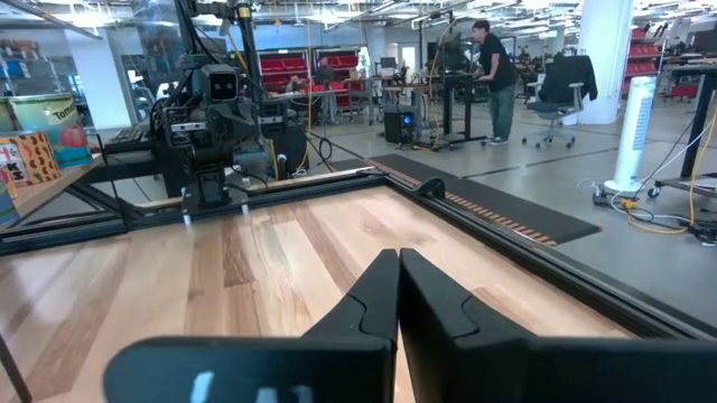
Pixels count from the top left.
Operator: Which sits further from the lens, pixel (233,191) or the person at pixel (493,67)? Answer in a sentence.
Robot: The person at pixel (493,67) lies farther out.
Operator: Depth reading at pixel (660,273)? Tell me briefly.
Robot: 1.9 m or so.
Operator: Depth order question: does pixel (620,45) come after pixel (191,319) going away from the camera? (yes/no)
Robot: Yes
